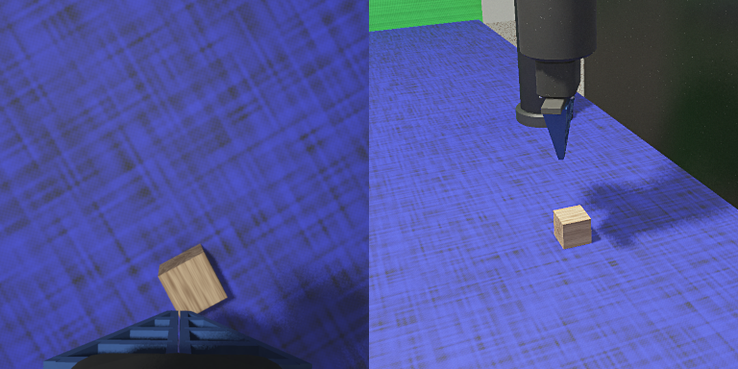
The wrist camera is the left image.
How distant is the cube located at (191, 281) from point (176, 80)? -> 12.7 cm
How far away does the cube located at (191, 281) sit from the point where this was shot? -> 22.6 cm
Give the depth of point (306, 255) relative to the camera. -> 25.9 cm
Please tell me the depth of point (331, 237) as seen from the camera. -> 25.9 cm
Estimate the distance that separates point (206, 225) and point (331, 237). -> 8.4 cm
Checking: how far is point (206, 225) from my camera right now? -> 25.6 cm
